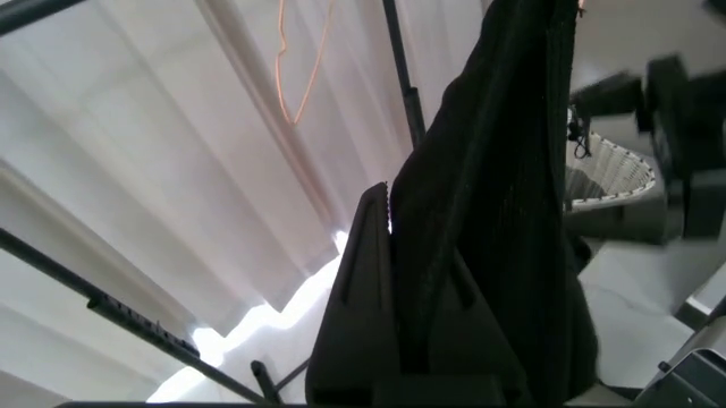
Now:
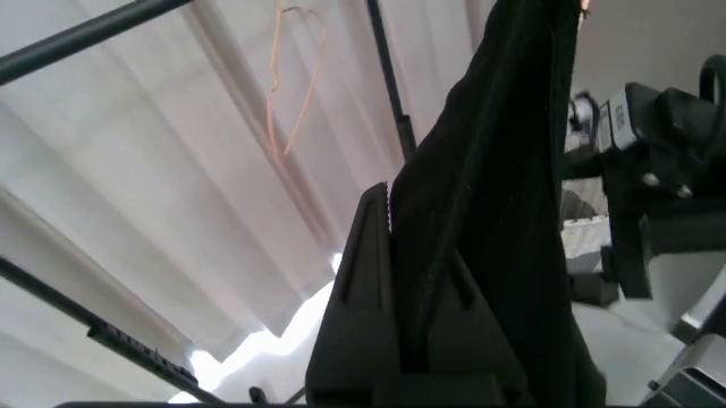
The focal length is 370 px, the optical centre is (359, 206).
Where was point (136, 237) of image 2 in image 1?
[137, 210]
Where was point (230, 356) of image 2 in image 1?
[233, 330]
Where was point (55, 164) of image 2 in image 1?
[51, 133]
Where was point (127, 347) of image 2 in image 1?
[128, 319]
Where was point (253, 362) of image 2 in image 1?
[255, 335]
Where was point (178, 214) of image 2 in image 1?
[179, 187]
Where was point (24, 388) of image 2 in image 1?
[30, 356]
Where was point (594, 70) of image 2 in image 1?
[610, 46]
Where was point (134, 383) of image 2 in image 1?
[136, 356]
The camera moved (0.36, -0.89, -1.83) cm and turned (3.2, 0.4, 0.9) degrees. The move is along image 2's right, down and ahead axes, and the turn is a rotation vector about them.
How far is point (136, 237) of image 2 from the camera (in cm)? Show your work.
In image 1: (137, 210)
Lens distortion: small
Without the rotation = (137, 210) rotated by (-3.2, -0.4, -0.9) degrees = (133, 234)
Shift in x = 133 − 136 = -3 px, too small to triangulate
Depth ≈ 93.0 cm
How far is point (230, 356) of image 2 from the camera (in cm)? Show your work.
In image 1: (233, 330)
Lens distortion: small
Without the rotation = (233, 330) rotated by (-3.2, -0.4, -0.9) degrees = (230, 356)
Shift in x = 230 − 230 = 0 px, too small to triangulate
Depth ≈ 128.8 cm
